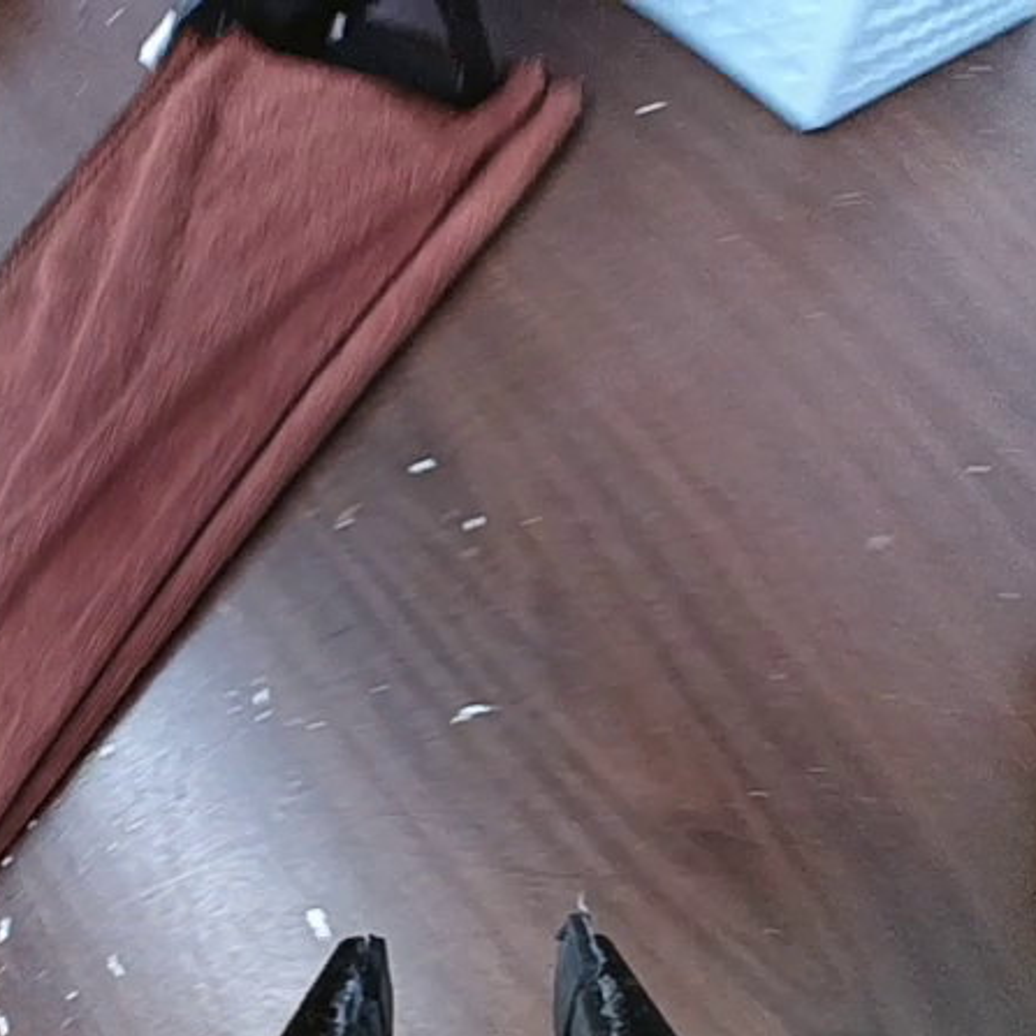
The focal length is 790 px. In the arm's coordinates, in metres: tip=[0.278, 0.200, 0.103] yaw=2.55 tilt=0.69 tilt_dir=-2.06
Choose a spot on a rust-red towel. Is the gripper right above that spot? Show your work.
Rust-red towel: at (276, 209)
Going straight down, the gripper lands at: (509, 876)
Gap right in the image ~ -0.064 m
Gap up in the image ~ 0.193 m
Image right, in the arm's axes = (cos(yaw), sin(yaw)) = (cos(2.55), sin(2.55)) = (-0.830, 0.558)
Image up, in the arm's axes = (-sin(yaw), cos(yaw)) = (-0.558, -0.830)
Move = gap right * image right + gap up * image up = -0.064 * (-0.830, 0.558) + 0.193 * (-0.558, -0.830) = (-0.055, -0.196) m
Goal = tip + move = (0.278, 0.200) + (-0.055, -0.196) = (0.223, 0.004) m
Length of the move = sqrt((-0.055)**2 + (-0.196)**2) = 0.204 m
Lined up (within 0.02 m)? 0.204 >= 0.02, so no
